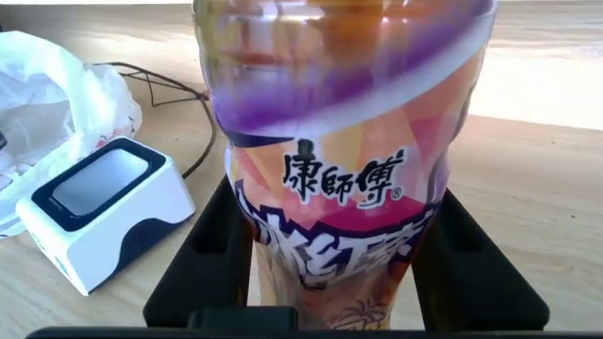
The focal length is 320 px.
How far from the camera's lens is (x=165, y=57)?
56.4 centimetres

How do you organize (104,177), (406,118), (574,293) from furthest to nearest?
1. (104,177)
2. (574,293)
3. (406,118)

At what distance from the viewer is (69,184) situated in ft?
0.905

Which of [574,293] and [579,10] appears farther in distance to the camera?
[579,10]

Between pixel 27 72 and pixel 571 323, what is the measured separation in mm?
637

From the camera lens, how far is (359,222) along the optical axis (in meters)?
0.073

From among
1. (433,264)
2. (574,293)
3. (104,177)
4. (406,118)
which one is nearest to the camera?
(406,118)

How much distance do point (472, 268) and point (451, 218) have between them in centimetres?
1.8

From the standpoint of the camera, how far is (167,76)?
0.592m

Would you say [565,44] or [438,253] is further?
[565,44]

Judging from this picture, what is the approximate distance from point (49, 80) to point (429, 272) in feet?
1.784

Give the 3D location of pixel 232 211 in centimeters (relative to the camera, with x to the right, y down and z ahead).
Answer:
(-2.0, 1.2, 9.5)

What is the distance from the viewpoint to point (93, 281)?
24.3cm

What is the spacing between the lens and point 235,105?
67 mm

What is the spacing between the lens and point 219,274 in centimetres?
7.5

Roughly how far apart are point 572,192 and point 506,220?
85 millimetres

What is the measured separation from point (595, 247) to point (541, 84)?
0.178 m

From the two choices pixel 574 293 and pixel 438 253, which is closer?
pixel 438 253

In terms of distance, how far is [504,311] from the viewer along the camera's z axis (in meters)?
0.065

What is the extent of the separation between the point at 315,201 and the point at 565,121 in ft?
1.343

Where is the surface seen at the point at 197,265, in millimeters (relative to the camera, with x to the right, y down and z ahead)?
(-25, 23, 78)

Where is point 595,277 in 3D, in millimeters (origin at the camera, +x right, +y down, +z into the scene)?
(218, 80, 234)

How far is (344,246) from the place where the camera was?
0.254ft
